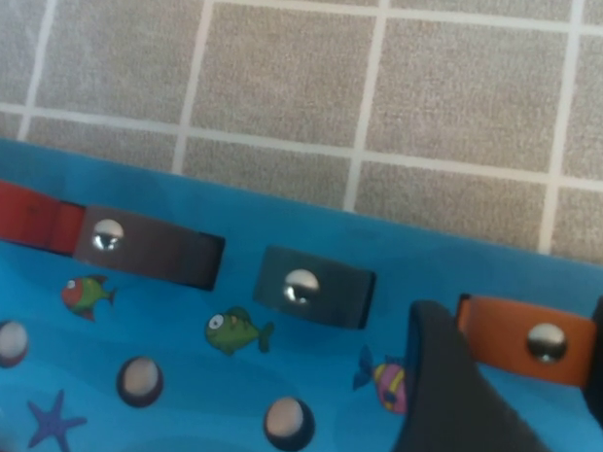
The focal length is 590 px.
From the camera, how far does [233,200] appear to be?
15.2cm

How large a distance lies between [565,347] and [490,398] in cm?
3.6

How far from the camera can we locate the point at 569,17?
15.5 cm

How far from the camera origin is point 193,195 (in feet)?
0.503

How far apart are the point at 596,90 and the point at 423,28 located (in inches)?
1.84

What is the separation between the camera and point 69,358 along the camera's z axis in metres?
0.153

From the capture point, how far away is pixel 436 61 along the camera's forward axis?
158 millimetres

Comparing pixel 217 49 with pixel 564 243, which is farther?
pixel 217 49

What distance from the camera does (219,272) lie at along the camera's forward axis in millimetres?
150

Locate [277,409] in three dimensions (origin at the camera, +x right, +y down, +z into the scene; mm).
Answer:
(-6, 45, 145)

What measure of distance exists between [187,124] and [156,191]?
0.90 inches

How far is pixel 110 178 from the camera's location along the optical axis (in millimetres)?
157

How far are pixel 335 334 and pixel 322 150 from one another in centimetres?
5.0

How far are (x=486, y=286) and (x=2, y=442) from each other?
0.425ft

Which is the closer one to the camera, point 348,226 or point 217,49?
point 348,226

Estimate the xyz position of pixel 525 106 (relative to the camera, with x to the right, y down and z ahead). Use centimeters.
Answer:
(5.7, -3.1, 15.3)

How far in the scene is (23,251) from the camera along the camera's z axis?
158 mm

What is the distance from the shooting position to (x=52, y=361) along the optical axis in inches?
6.05

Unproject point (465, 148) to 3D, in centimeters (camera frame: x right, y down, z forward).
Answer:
(4.2, -2.0, 15.4)
